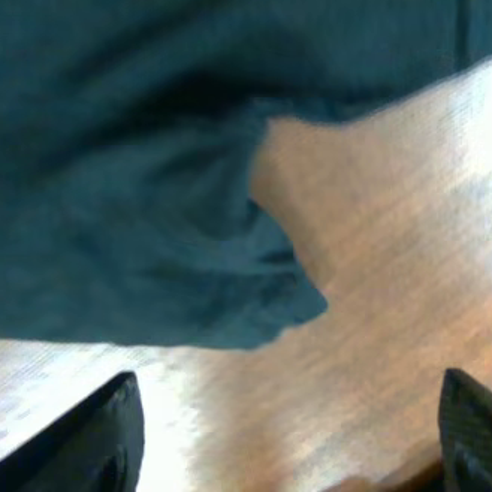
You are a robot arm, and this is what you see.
How far does the arm still need to advance before the fingertips are even with the dark cloth located at [51, 87] (metres)? Number only.
0.078
If I want the fingers aimed exactly at the dark cloth located at [51, 87], how do I shift them without going forward (metres)? Number only. Positive means left and up.
(0.073, 0.045)
